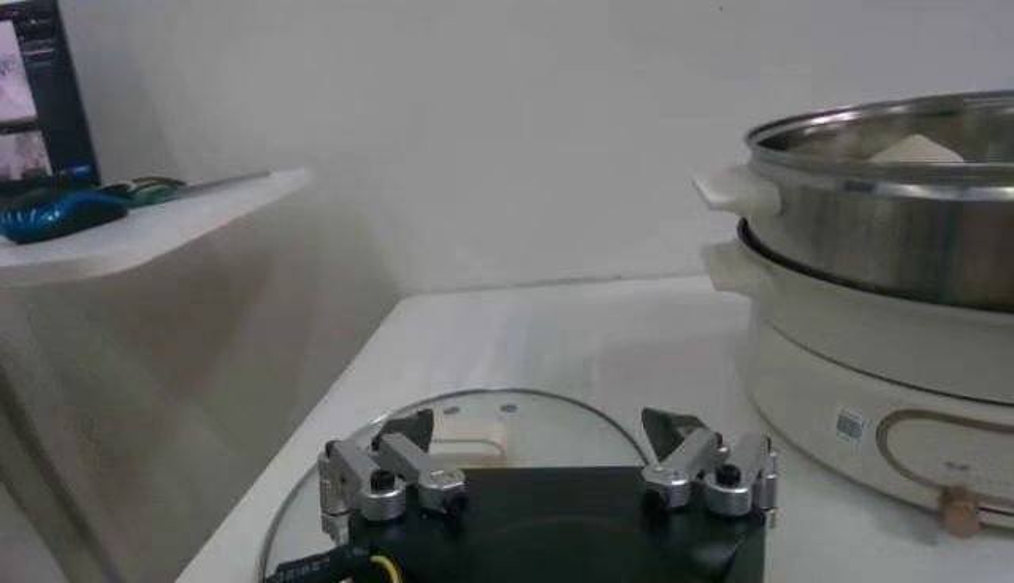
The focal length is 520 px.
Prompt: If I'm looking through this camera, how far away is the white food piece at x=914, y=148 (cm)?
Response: 41.1 centimetres.

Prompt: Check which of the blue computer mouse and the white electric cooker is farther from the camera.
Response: The blue computer mouse.

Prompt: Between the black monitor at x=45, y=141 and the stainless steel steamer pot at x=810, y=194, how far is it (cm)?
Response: 84.9 centimetres.

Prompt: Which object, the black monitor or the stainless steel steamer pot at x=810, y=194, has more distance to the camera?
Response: The black monitor.

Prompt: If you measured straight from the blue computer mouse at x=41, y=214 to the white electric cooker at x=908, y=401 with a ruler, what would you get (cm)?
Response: 64.1 centimetres.

